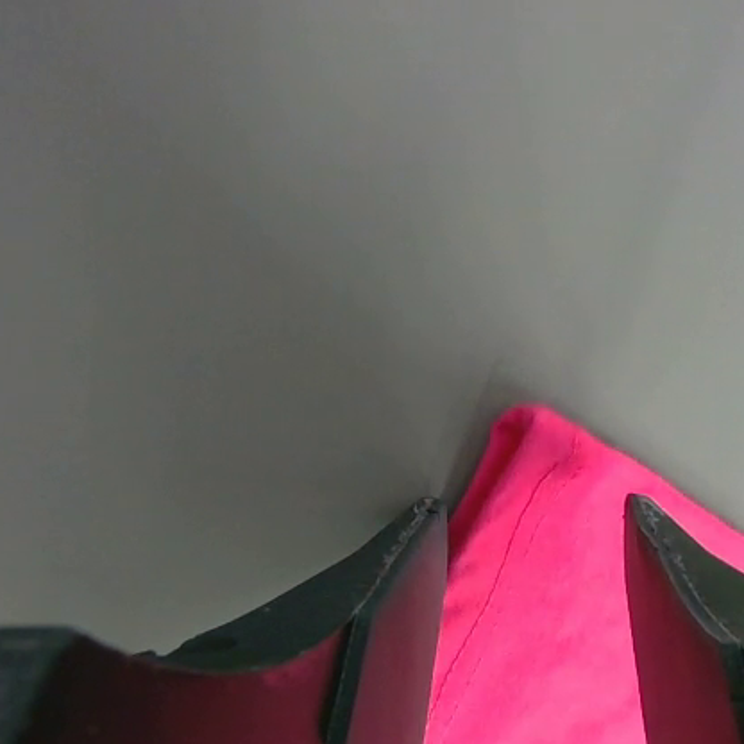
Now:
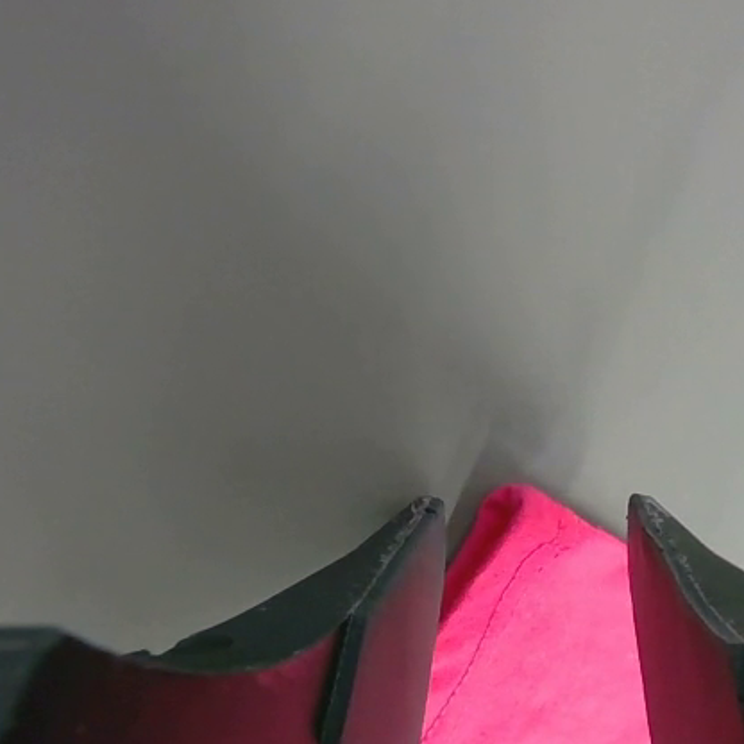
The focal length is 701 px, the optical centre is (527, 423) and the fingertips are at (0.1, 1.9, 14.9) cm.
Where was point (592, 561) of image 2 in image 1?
[612, 487]
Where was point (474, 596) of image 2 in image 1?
[491, 519]
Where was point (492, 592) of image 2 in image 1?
[509, 516]
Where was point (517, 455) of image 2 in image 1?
[525, 375]
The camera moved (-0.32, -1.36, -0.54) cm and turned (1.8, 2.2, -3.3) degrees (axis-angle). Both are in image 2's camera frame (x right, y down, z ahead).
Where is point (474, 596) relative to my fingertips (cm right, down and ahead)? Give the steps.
In image 1: (491, 519)
Lens distortion: small
With the camera's turn undone = (491, 519) rotated by (-1.8, -2.2, 3.3) degrees = (458, 539)
Shift in y = 539 - 596 = -57 px
Pixels from centre = 539 - 423 = 116 px
Depth = (focal length * move down - pixels from centre * move ahead) / shift = (701 * (-1.36) - 116 * (-0.54)) / (-57) = (-953.36 - (-62.64)) / (-57) = -890.72 / (-57) = 15.6 cm
Right of the camera = (x - centre x) * depth / focal length = (474 - 527) * 15.6 / 701 = -1.2 cm
Down from the camera = (y - centre y) * depth / focal length = (596 - 423) * 15.6 / 701 = 3.8 cm
From the fingertips = (right, down, depth) - fingertips = (-1.2, 3.8, 15.6) - (0.1, 1.9, 14.9) = (-1.3, 1.9, 0.7) cm
Between the fingers? maybe
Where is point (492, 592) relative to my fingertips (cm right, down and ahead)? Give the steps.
In image 1: (509, 516)
Lens distortion: small
With the camera's turn undone = (509, 516) rotated by (-1.8, -2.2, 3.3) degrees = (476, 537)
Shift in y = 537 - 592 = -55 px
Pixels from centre = 537 - 423 = 114 px
Depth = (focal length * move down - pixels from centre * move ahead) / shift = (701 * (-1.36) - 114 * (-0.54)) / (-55) = (-953.36 - (-61.56)) / (-55) = -891.8 / (-55) = 16.2 cm
Right of the camera = (x - centre x) * depth / focal length = (492 - 527) * 16.2 / 701 = -0.8 cm
Down from the camera = (y - centre y) * depth / focal length = (592 - 423) * 16.2 / 701 = 3.9 cm
From the fingertips = (right, down, depth) - fingertips = (-0.8, 3.9, 16.2) - (0.1, 1.9, 14.9) = (-0.9, 2.0, 1.3) cm
Between the fingers? no
